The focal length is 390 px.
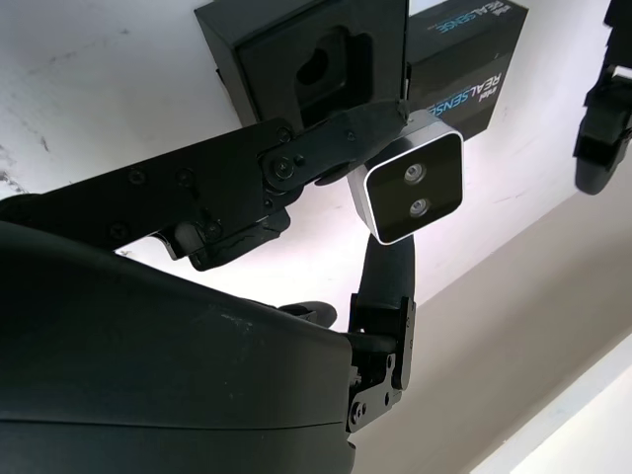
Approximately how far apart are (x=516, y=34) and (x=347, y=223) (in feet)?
0.654

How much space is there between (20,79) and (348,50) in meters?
0.140

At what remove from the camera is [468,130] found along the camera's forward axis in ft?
0.955

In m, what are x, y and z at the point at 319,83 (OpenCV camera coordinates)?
(-0.003, -0.081, 0.204)

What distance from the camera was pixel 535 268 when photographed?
0.918 m

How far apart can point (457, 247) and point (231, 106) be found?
0.532m

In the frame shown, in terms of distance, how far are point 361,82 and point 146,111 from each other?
0.353 feet

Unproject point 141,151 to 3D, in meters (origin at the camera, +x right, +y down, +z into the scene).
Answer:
(-0.093, -0.044, 0.196)

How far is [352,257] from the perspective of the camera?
16.99 inches

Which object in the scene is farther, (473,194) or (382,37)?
(473,194)

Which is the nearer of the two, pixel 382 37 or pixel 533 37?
pixel 382 37

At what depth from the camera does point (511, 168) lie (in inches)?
20.91

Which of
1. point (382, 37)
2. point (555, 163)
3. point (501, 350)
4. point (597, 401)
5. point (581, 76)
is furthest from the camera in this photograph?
point (501, 350)

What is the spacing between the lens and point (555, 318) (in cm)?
88.7

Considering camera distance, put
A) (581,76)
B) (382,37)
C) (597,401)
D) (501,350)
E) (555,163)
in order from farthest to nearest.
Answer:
(501,350), (597,401), (555,163), (581,76), (382,37)

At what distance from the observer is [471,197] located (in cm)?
51.9

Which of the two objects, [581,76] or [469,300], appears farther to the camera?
[469,300]

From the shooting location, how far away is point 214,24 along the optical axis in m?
0.152

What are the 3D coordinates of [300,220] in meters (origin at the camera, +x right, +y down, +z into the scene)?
(-0.020, -0.014, 0.322)

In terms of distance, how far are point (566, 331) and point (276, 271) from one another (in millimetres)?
807

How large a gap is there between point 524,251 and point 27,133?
3.178 ft

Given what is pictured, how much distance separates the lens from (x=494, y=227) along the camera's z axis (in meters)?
0.698

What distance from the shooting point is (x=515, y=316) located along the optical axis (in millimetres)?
887
